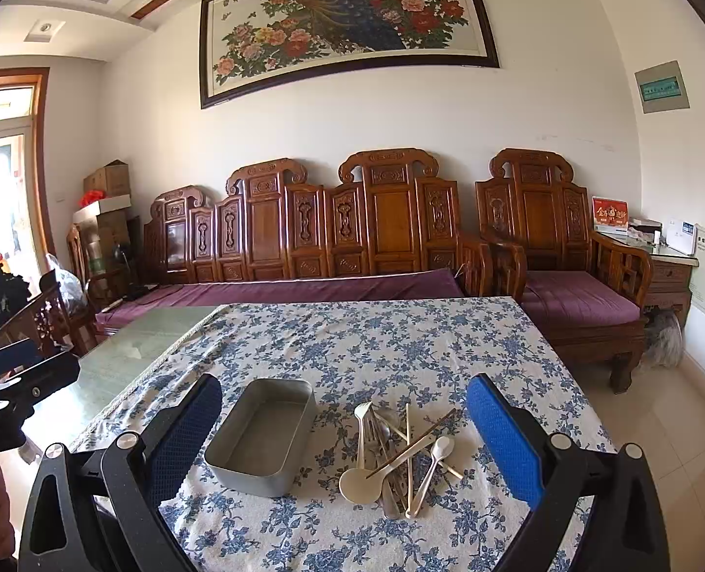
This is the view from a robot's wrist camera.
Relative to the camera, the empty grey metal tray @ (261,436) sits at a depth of 16.9 in.
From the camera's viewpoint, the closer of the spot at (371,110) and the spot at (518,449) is the spot at (518,449).
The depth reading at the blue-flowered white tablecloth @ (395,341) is 27.1 in.
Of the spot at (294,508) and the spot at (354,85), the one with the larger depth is the spot at (354,85).
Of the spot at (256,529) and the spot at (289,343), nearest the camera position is the spot at (256,529).
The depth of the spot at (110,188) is 62.6 in.
